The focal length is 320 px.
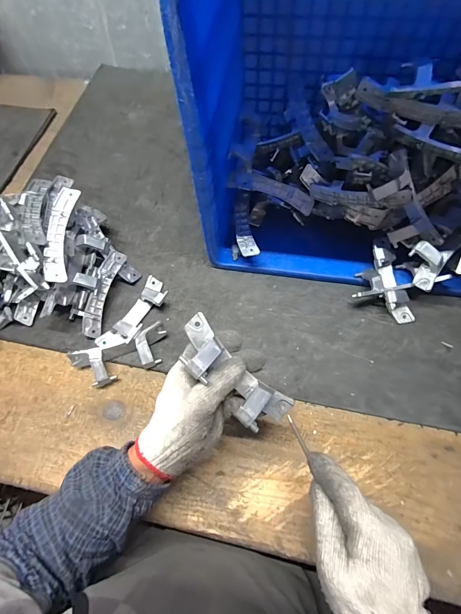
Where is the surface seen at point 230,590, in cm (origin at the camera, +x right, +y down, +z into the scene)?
(0.0, 28.9, 33.1)

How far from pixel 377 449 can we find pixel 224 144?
0.50 meters

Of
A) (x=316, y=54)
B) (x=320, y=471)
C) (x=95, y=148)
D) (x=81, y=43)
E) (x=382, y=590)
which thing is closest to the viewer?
(x=382, y=590)

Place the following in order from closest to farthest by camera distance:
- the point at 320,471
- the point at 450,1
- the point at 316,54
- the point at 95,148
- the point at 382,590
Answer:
the point at 382,590 → the point at 320,471 → the point at 450,1 → the point at 316,54 → the point at 95,148

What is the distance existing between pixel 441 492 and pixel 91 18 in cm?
121.6

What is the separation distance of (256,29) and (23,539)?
2.408 ft

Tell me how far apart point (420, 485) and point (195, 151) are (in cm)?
52.1

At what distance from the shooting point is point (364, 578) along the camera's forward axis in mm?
263

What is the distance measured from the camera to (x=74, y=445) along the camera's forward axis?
0.48 meters

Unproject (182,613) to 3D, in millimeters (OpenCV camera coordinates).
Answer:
(-41, 265, 281)

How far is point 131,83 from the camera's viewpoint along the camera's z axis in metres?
0.87

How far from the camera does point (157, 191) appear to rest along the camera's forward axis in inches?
27.58

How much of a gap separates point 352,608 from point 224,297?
429mm

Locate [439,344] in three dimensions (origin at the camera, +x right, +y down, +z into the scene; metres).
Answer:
(0.340, 0.060, 0.527)

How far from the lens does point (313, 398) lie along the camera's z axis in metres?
0.49

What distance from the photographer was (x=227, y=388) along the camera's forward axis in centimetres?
35.0

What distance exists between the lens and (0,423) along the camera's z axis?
501 mm

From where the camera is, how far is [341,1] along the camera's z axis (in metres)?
0.46

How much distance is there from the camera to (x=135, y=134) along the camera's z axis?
791 millimetres

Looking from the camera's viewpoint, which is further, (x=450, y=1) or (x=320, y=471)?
(x=450, y=1)

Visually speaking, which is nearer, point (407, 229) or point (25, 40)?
point (407, 229)

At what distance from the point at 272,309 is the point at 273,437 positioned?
0.21m
